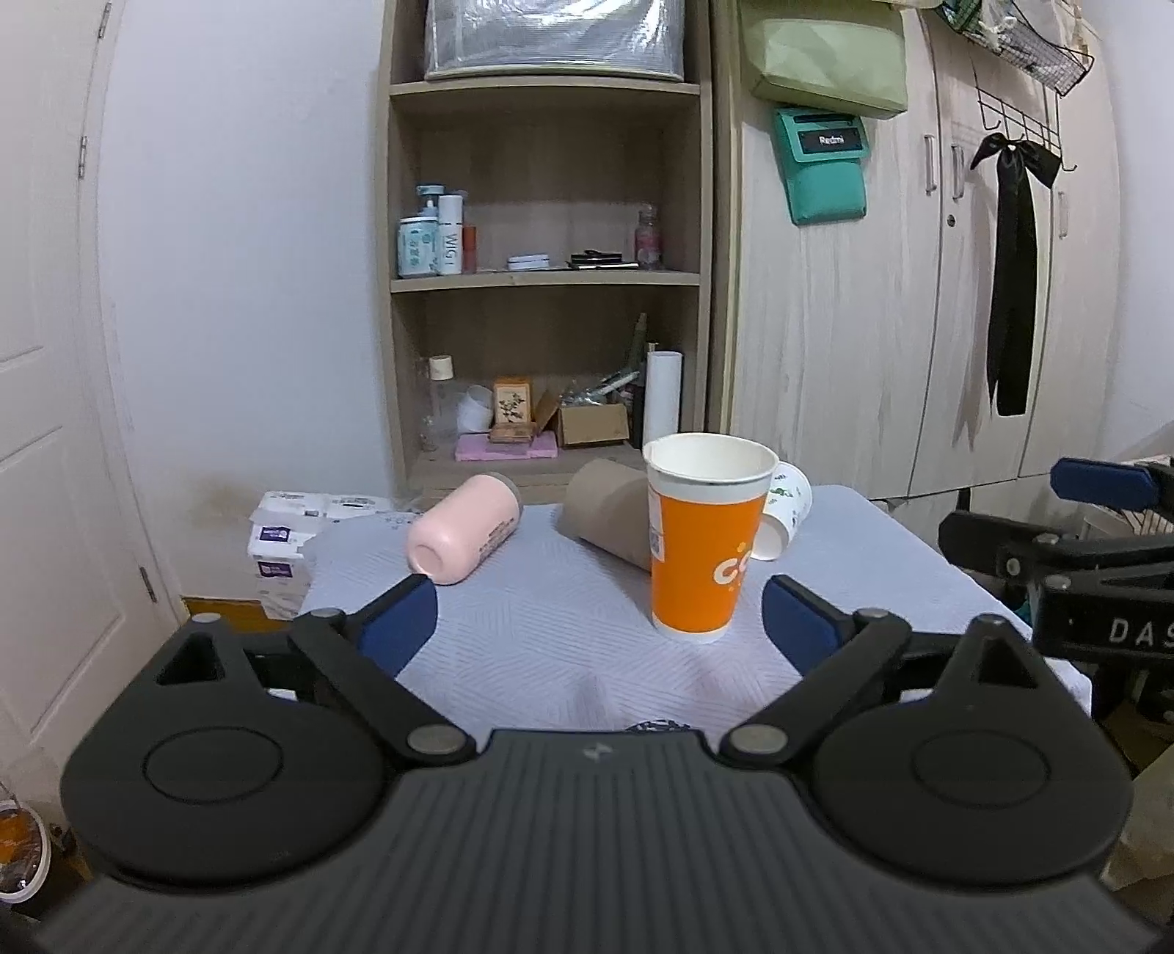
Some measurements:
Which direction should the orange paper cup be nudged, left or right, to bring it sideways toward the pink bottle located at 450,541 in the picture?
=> left
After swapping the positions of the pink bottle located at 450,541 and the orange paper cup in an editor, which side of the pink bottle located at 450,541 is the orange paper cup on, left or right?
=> left
